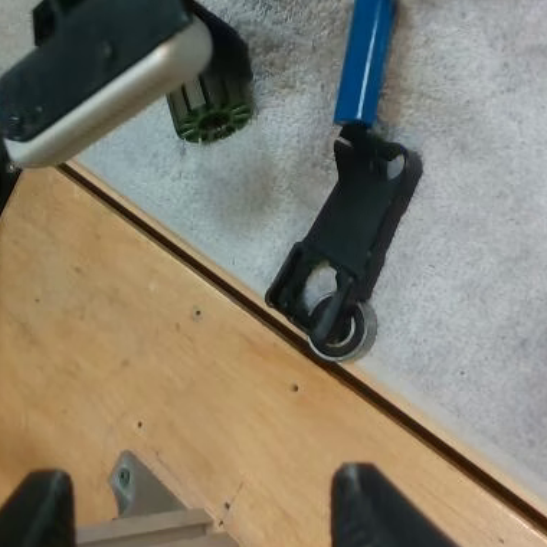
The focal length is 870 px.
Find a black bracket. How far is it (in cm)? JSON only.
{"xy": [350, 236], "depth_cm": 38.8}
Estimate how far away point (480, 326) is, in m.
0.36
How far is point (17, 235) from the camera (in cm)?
55.3
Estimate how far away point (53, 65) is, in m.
0.28
